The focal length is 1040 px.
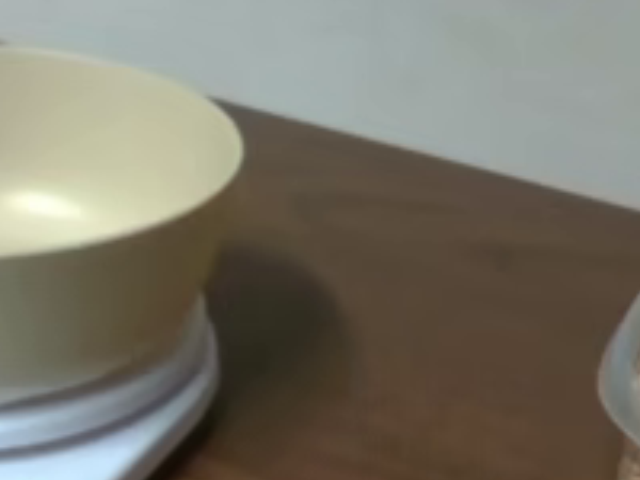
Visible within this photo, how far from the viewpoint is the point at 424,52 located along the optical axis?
628 mm

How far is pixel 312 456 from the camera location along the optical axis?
0.384 m

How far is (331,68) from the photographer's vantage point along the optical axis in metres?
0.656

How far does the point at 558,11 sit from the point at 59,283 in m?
0.374

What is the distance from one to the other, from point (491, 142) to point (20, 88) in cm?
29.4

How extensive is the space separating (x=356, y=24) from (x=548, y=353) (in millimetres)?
267

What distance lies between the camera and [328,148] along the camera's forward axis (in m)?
0.646

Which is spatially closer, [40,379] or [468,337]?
[40,379]

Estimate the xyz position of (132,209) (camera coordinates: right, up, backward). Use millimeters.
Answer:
(-68, 11, -422)

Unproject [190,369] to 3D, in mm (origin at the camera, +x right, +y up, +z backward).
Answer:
(-43, -46, -379)

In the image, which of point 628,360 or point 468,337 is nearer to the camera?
point 628,360

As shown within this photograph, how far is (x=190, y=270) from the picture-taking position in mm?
346

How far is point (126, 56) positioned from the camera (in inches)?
28.00

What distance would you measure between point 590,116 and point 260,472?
0.327m

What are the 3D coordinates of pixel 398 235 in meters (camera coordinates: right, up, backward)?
(0.043, 0.002, -0.548)

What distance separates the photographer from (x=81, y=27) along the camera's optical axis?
2.347 feet

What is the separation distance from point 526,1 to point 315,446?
0.315 metres

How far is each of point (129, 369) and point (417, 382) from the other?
0.128 meters

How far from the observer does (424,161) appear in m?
0.640

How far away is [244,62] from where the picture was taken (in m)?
0.678
